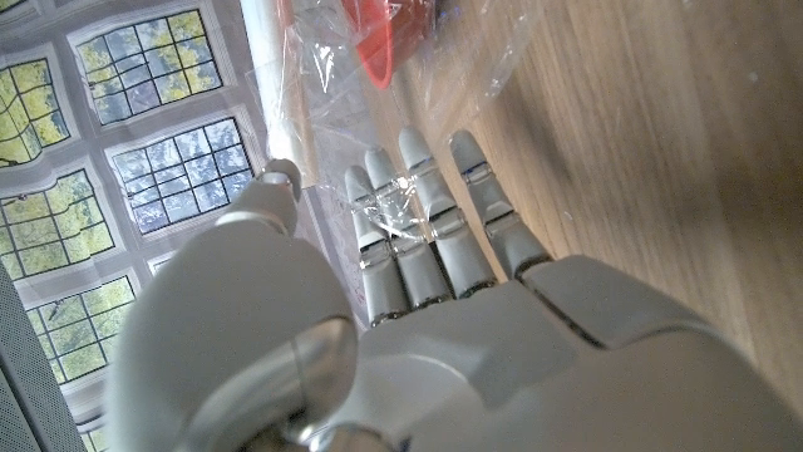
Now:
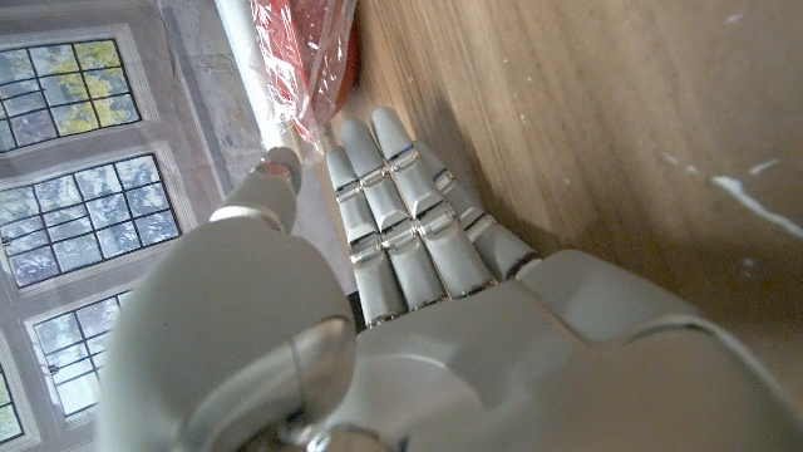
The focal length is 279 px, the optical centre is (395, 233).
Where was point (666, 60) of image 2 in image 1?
out of view
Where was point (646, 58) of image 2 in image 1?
out of view
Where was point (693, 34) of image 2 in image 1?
out of view
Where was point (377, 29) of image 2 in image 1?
out of view
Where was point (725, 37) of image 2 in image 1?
out of view
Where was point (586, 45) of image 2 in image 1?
out of view
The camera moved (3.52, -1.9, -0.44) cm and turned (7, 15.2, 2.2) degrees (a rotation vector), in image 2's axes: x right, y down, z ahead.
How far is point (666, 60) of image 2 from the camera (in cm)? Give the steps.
Same point in image 1: out of view, so can't triangulate
Depth ≈ 5.4 cm
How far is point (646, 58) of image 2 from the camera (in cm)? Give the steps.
Same point in image 1: out of view, so can't triangulate
Depth ≈ 5.7 cm
